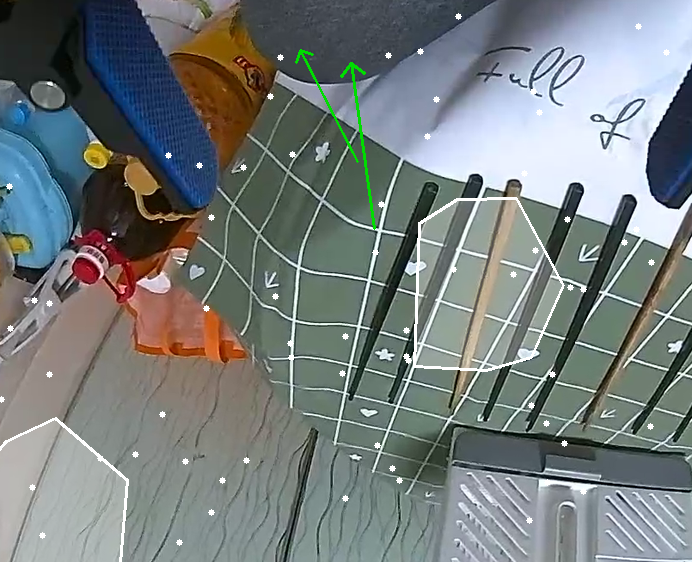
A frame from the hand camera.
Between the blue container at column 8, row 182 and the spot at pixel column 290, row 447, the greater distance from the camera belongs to the spot at pixel column 290, row 447.
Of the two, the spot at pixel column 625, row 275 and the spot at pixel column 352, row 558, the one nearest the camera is the spot at pixel column 625, row 275.
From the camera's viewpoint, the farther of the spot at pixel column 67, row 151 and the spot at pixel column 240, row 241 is the spot at pixel column 67, row 151.
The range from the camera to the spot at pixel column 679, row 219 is twenty-five centimetres.
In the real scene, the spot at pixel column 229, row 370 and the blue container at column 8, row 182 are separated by fifty centimetres, point to point.
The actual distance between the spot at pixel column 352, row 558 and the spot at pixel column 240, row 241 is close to fifty-seven centimetres.
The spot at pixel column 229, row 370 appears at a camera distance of ninety-one centimetres.
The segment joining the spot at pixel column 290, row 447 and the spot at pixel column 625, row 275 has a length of sixty-six centimetres.
